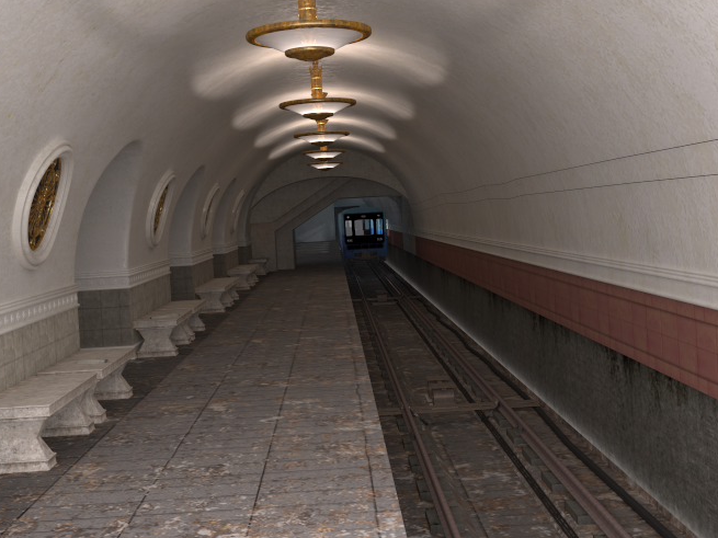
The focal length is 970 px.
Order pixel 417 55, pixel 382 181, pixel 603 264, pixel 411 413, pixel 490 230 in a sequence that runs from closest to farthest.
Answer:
pixel 603 264
pixel 417 55
pixel 411 413
pixel 490 230
pixel 382 181

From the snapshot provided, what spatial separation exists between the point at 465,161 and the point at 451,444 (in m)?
6.16

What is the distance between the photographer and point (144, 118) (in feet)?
37.0

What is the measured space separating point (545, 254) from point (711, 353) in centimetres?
538

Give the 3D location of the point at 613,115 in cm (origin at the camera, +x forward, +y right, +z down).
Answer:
(821, 216, -130)

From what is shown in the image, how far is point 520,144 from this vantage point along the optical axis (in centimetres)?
1212

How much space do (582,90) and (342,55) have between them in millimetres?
5348

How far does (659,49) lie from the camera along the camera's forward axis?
649cm

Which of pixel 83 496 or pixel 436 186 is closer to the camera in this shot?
pixel 83 496

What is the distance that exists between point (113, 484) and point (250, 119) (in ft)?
38.3

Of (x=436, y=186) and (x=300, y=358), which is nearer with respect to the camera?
(x=300, y=358)

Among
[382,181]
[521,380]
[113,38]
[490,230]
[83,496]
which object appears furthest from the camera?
[382,181]

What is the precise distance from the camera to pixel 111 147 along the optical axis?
1067 cm

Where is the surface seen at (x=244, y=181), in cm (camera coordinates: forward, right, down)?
(2610, -307, -237)

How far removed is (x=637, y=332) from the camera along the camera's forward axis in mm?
9074

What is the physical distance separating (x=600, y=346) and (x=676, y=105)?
445 centimetres

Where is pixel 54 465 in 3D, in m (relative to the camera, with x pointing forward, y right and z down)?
(7.56, -2.35, 1.51)

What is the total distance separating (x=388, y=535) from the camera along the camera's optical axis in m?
5.54

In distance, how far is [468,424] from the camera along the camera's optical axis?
13384mm

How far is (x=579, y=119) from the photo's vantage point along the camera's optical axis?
30.1 feet

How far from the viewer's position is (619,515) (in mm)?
8855

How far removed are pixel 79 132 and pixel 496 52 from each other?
13.7 ft

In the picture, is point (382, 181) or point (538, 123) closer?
point (538, 123)
